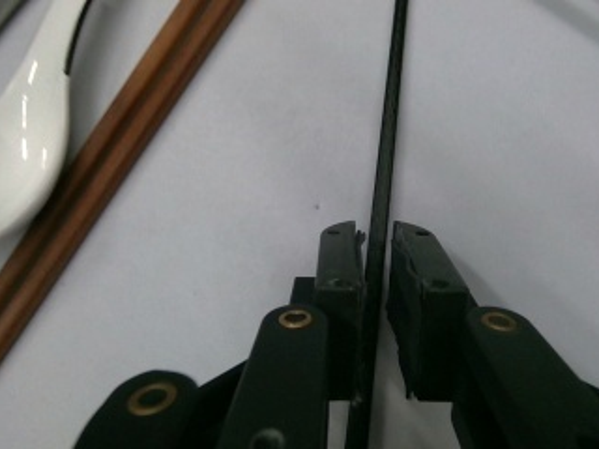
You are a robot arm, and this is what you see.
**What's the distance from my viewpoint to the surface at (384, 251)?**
approximately 9.6 cm

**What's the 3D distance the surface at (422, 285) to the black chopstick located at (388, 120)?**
approximately 7.2 cm

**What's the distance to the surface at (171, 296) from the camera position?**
approximately 11.9 cm

